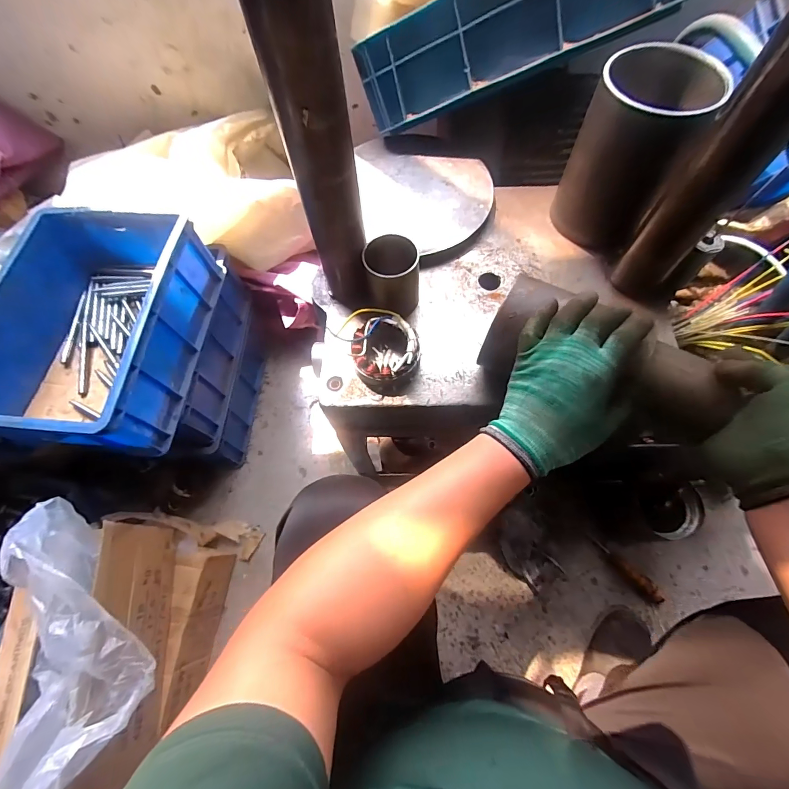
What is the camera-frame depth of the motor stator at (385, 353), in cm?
47.2
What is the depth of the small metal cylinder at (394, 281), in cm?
49.2
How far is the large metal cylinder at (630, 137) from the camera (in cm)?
49.3
